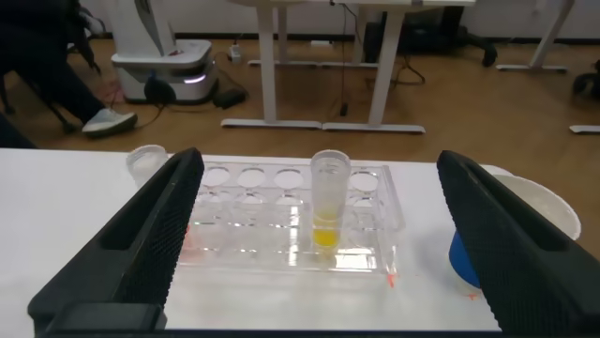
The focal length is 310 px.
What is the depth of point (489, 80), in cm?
230.7
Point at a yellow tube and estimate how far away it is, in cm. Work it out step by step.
Location: (318, 161)
Opposite edges: (312, 200), (345, 199)
Size in pixels = sqrt((345 - 312)^2 + (200 - 199)^2) = 33 px
Actual size: about 2.6 cm
Depth = focal length * actual size / size in pixels = 310 * 2.6 / 33 = 24.4 cm
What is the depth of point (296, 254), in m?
0.314
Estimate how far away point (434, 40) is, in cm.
260.8
